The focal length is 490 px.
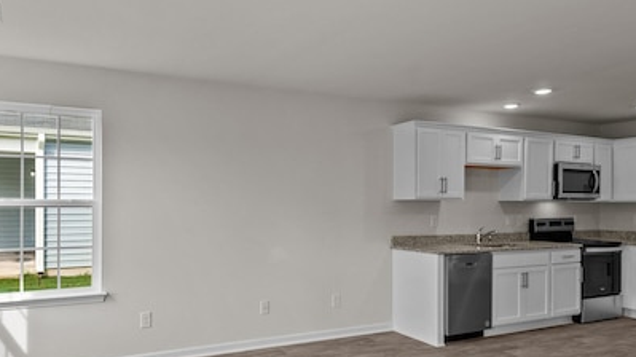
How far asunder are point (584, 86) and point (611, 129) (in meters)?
2.77

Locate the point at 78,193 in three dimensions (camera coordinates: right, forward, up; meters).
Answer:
(-1.91, 3.69, -0.12)

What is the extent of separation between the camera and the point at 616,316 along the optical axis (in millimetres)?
6295

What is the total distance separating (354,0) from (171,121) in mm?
1985

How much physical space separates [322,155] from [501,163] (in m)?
2.14

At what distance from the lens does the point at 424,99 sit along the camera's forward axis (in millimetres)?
5358

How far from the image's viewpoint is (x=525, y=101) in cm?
555

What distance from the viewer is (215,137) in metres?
4.32

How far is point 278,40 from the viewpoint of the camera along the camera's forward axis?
336cm

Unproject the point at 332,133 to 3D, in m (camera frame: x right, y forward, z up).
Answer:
(0.12, 5.01, 0.44)

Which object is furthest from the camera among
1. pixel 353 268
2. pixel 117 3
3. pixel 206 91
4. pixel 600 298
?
pixel 600 298

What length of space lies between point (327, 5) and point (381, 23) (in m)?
0.44

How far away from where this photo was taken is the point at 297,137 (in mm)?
4791

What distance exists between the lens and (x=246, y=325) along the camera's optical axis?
14.4 feet

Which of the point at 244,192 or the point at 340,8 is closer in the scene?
the point at 340,8

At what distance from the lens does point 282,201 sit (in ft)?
15.3

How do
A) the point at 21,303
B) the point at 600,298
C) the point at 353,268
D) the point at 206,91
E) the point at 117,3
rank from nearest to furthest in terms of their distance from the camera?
the point at 117,3, the point at 21,303, the point at 206,91, the point at 353,268, the point at 600,298

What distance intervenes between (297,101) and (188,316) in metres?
2.26

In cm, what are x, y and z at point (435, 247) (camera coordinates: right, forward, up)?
(119, 527, -73)

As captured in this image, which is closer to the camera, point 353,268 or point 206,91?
point 206,91

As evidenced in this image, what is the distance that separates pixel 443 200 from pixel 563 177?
1657 millimetres

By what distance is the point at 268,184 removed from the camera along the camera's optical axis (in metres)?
4.60
